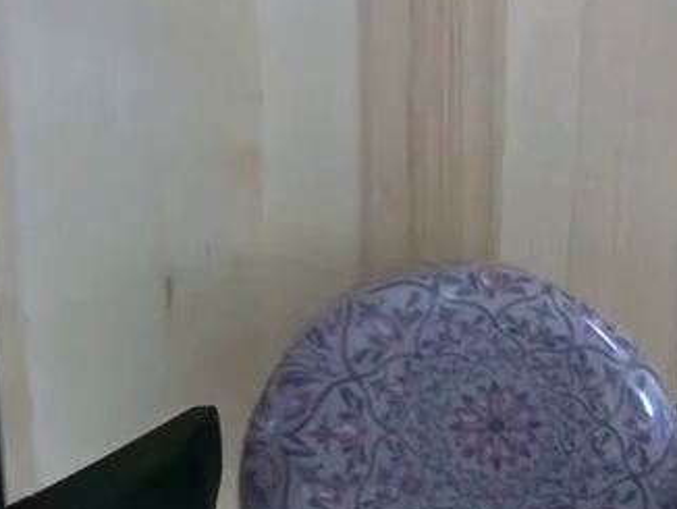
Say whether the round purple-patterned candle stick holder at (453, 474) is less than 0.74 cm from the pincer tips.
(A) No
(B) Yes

A

